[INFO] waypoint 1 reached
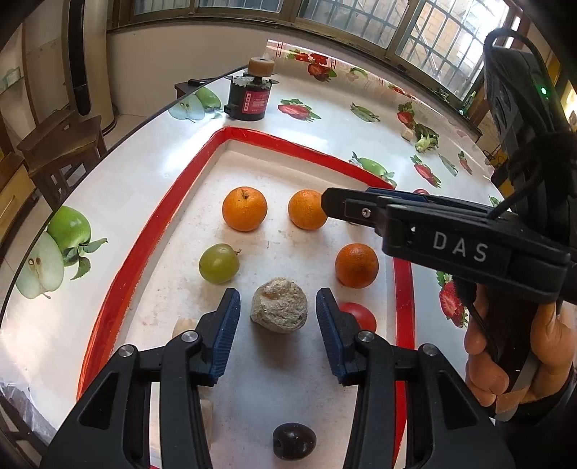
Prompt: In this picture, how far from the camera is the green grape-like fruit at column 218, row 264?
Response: 140 millimetres

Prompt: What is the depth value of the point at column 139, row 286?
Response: 129 millimetres

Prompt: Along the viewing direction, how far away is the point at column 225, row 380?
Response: 118 millimetres

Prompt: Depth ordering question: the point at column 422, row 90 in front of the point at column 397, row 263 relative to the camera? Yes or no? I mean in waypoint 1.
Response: No

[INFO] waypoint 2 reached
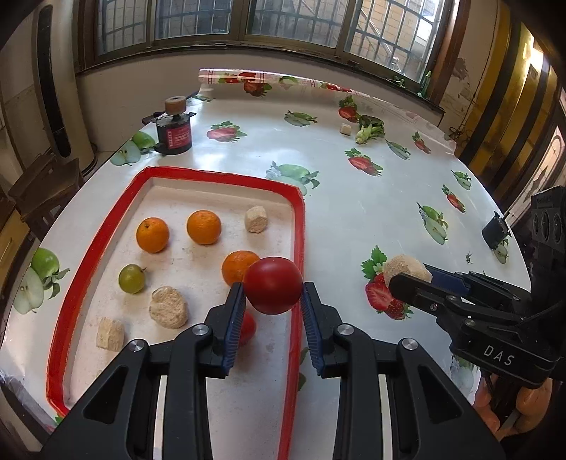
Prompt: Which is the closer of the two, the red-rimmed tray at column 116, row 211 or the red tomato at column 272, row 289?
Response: The red tomato

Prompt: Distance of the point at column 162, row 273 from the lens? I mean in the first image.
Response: 146 millimetres

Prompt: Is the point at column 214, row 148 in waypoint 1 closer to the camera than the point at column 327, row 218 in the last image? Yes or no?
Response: Yes

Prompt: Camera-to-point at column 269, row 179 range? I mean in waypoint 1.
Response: 220 millimetres

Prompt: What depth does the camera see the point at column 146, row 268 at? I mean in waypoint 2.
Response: 190 millimetres

